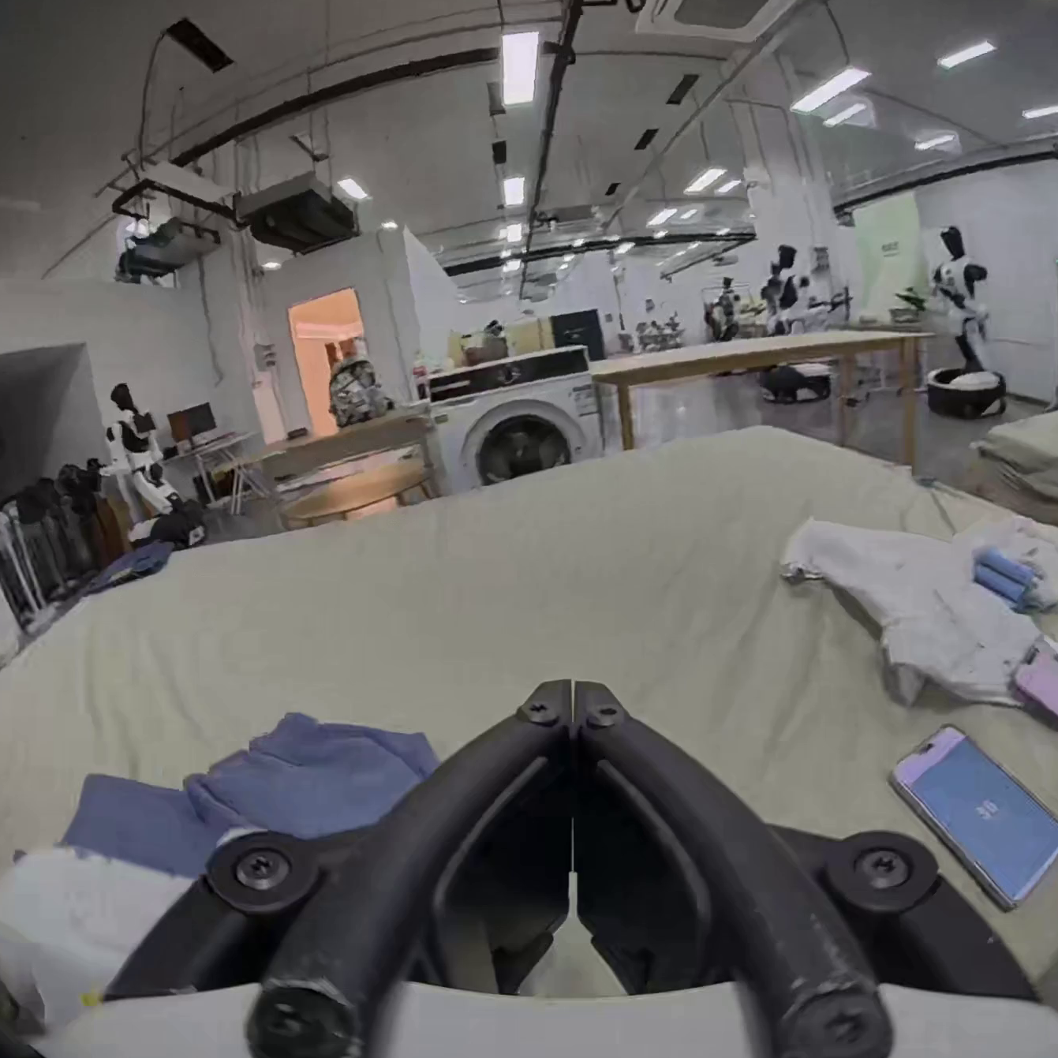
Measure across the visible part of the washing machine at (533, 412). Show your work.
Physical size ≈ 58.9 cm
Endpoints: (437, 436), (596, 397)
Apparent size = √((596 − 437)² + (436 − 397)²) = 164 px
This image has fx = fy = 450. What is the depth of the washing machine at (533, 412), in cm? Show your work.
Depth = focal length × physical size ÷ apparent size = 450 × 58.9 ÷ 164 = 161.6 cm
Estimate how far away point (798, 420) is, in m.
3.544
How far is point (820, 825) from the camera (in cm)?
20.9
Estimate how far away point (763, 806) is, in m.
0.237
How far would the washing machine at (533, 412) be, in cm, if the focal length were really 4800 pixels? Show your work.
Depth = focal length × physical size ÷ apparent size = 4800 × 58.9 ÷ 164 = 1723.9 cm
